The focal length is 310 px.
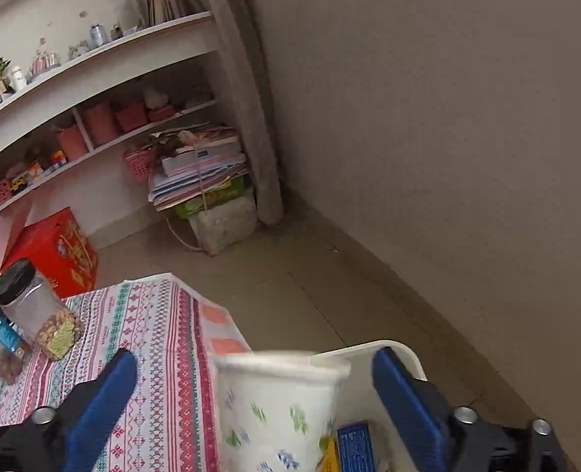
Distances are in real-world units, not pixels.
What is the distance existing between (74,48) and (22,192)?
0.58 m

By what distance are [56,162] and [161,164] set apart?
447 mm

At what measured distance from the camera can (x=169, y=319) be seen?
444 mm

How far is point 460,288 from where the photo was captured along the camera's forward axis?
0.49m

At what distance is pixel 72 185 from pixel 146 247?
0.43m

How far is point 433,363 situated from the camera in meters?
0.55

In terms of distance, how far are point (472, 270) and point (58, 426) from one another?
0.55 meters

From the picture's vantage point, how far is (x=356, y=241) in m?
0.80

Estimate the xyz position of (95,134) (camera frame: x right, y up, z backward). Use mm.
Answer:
(-672, 382, -886)

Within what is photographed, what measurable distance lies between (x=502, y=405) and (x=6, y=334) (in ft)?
3.04

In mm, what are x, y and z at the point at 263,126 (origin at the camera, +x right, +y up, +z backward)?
(-74, 326, -872)

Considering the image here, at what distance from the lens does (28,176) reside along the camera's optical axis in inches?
31.91

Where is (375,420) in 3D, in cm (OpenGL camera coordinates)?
(13.6, -27.0, -38.8)

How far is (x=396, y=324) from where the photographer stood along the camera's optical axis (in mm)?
655

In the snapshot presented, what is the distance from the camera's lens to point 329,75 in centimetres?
61.8

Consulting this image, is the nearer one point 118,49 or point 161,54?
point 118,49

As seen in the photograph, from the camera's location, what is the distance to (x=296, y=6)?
577mm

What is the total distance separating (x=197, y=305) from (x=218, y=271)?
387 mm

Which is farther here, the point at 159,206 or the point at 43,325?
the point at 159,206

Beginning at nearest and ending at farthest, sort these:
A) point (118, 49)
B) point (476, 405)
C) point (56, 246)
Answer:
point (476, 405)
point (118, 49)
point (56, 246)

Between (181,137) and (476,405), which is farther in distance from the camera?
(181,137)

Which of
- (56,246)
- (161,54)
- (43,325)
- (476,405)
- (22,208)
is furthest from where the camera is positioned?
(22,208)

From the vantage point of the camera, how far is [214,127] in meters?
0.92
